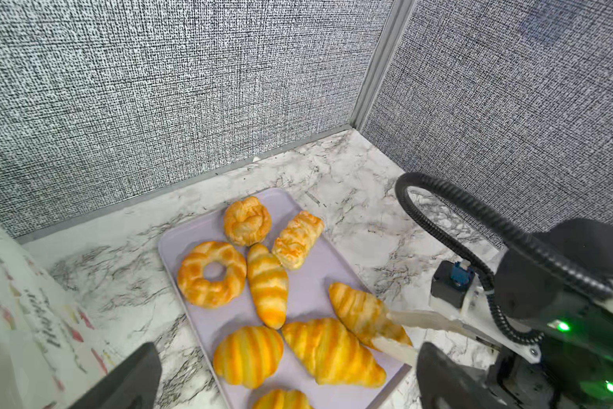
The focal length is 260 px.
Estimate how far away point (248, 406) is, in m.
0.331
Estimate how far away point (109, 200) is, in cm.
49.7
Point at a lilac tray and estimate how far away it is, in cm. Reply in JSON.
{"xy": [346, 406], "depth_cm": 35.2}
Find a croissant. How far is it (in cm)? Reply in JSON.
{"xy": [330, 352], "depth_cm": 34.5}
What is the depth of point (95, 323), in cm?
35.5
